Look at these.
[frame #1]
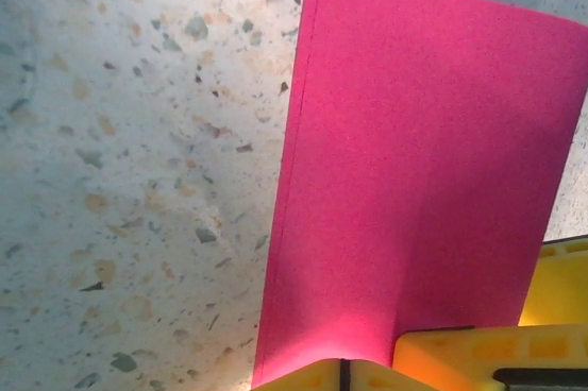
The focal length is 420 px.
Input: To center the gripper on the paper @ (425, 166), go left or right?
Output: right
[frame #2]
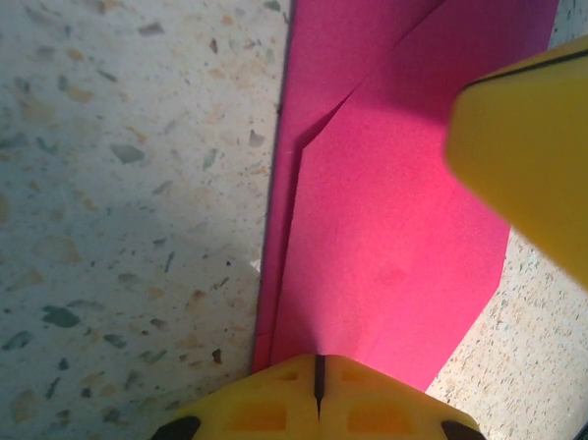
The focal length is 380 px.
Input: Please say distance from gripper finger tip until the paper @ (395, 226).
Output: about 4.1 cm
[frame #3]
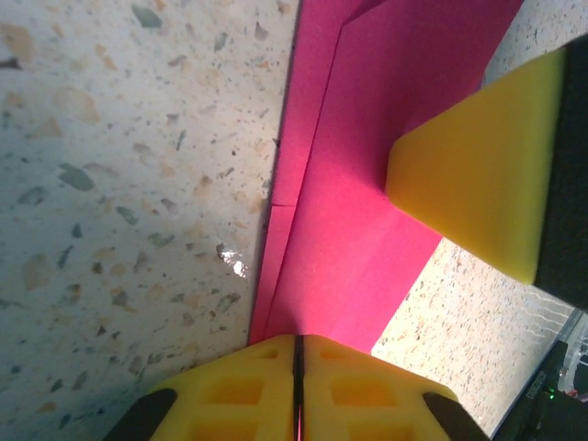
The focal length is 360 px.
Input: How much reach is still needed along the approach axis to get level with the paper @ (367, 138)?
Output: about 2.3 cm
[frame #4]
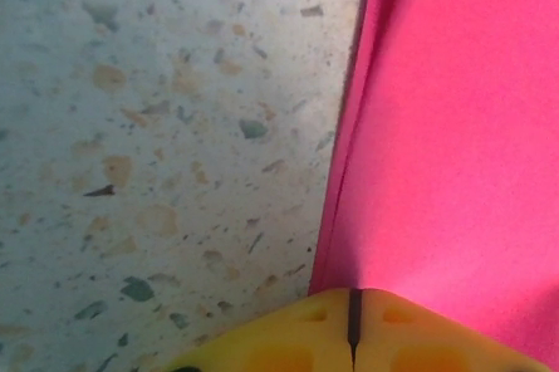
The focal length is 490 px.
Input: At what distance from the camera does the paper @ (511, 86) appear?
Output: about 9.7 cm
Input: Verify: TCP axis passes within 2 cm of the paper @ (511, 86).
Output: no
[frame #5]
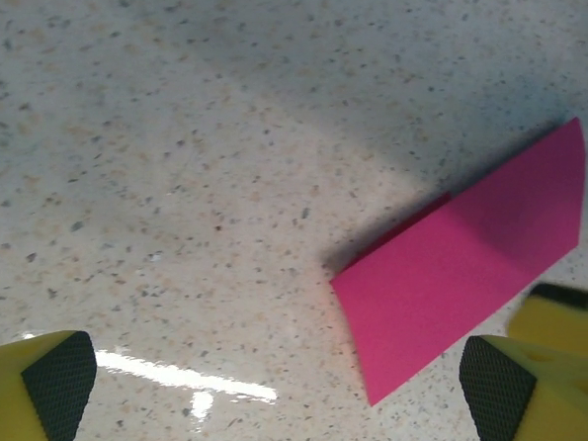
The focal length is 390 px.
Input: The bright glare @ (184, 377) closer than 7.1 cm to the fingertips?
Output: no
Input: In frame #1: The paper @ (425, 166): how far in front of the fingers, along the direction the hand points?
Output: about 3.2 cm
